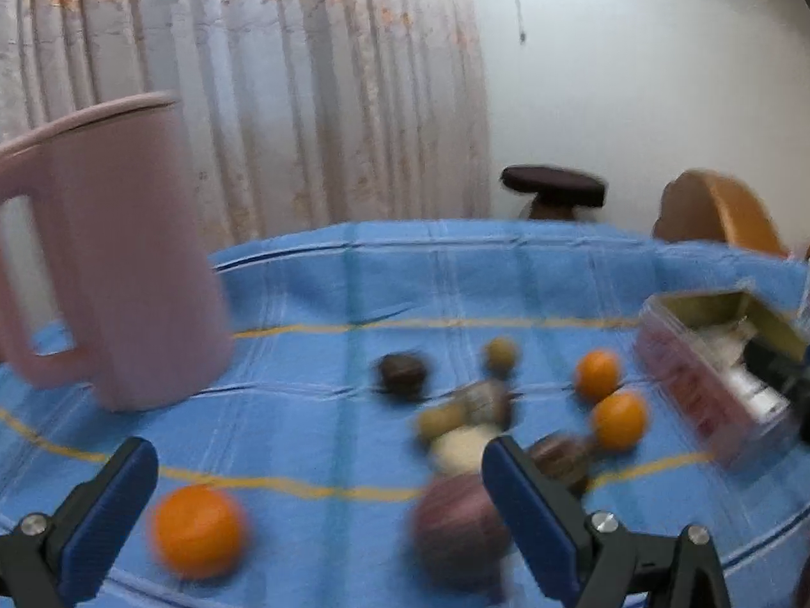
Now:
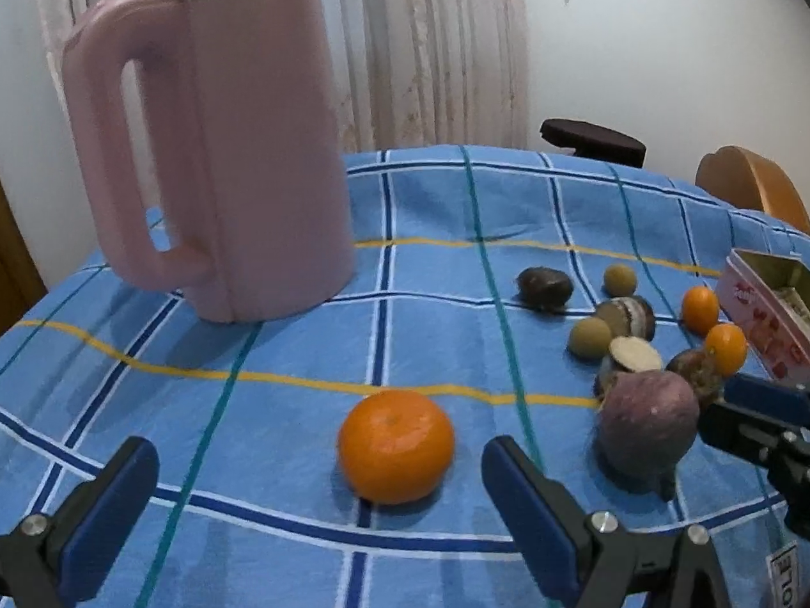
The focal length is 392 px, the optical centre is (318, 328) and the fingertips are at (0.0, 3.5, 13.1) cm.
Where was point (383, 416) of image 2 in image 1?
[181, 507]
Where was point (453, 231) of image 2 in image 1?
[330, 316]
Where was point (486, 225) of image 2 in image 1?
[363, 308]
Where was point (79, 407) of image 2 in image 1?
out of view
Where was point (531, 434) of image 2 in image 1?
[341, 526]
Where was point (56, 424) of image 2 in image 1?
out of view
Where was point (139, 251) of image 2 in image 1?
[27, 359]
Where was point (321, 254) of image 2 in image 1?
[192, 349]
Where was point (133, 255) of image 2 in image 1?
[23, 362]
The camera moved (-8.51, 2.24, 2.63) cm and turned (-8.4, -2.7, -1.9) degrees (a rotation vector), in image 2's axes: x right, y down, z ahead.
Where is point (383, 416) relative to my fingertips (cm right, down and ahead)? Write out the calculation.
In image 1: (181, 507)
Lens distortion: too large to triangulate
Depth by eye: about 14.5 cm
Right of the camera: about 2.5 cm
Down from the camera: about 3.4 cm
Offset = (right, down, depth) - fingertips = (2.5, 3.4, 14.5) - (0.0, 3.5, 13.1) = (2.5, -0.1, 1.4) cm
Is that point where the fingertips would close? maybe
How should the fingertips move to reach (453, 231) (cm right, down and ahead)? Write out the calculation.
In image 1: (330, 316)
Lens distortion: too large to triangulate
Depth by eye: about 30.6 cm
Right of the camera: about 11.3 cm
Down from the camera: about -8.1 cm
Offset = (right, down, depth) - fingertips = (11.3, -8.1, 30.6) - (0.0, 3.5, 13.1) = (11.3, -11.6, 17.5) cm
Is that point where the fingertips would close? no
